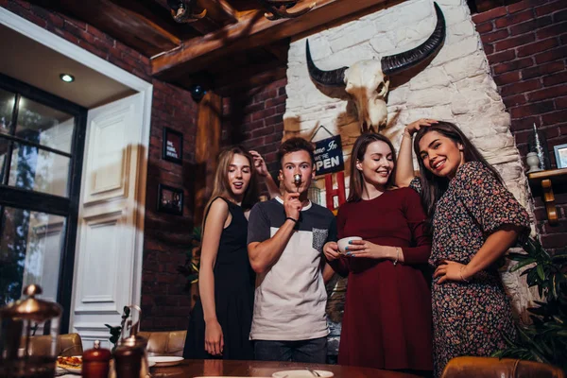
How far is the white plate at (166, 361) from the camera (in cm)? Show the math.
Endpoints: (147, 360), (183, 360)
Actual size ≈ 10.7 cm
Size in the image = 183 − 147 = 36 px
Focal length ≈ 430 px
Distance from the camera = focal length × actual size ÷ size in the image = 430 × 10.7 ÷ 36 = 127.8 cm
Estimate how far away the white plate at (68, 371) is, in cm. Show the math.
Endpoints: (55, 371), (81, 371)
Actual size ≈ 6.7 cm
Size in the image = 81 − 55 = 26 px
Distance from the camera = focal length × actual size ÷ size in the image = 430 × 6.7 ÷ 26 = 110.8 cm
